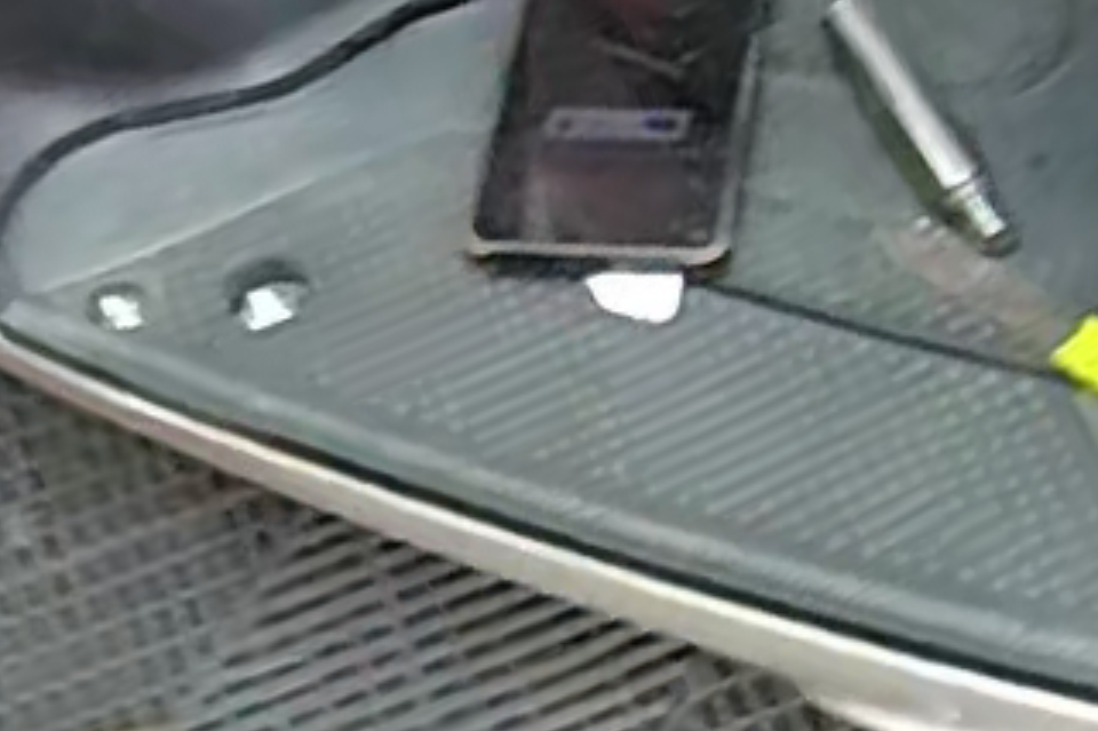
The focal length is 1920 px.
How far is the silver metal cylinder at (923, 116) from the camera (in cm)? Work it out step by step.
Endpoints: (834, 0), (1003, 253)
Actual span ~ 9.4 cm
Span in pixels = sqrt((1003 - 834)**2 + (253 - 0)**2) = 304 px
Depth = focal length * actual span / span in pixels = 1920 * 9.4 / 304 = 59.4 cm
